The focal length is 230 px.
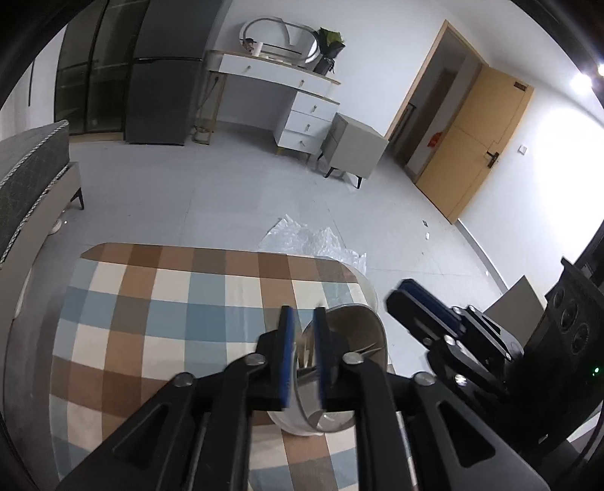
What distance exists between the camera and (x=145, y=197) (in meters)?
0.92

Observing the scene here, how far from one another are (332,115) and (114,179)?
1.52m

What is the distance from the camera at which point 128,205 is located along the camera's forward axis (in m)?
0.85

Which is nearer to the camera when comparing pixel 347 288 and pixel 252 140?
pixel 347 288

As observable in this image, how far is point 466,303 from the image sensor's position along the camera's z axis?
128.6 cm

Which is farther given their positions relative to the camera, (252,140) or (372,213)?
(252,140)

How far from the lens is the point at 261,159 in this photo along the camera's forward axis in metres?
1.58

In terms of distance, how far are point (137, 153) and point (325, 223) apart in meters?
1.31

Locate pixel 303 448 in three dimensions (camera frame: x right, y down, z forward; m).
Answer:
(0.003, 0.260, 0.238)

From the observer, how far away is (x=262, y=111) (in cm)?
176.8

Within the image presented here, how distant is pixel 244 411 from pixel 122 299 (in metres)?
0.35

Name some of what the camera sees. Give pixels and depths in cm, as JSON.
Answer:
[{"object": "cup", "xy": [358, 340], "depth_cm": 22.9}, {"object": "checked cloth", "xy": [151, 321], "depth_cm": 28.6}]

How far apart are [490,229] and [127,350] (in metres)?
2.89

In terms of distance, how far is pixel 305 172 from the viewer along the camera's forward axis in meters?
1.66

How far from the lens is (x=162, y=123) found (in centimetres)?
116.7

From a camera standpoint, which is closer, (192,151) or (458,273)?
(192,151)

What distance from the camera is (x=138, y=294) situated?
0.995ft

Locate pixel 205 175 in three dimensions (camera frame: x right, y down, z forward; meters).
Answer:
(-0.555, -0.480, 1.212)
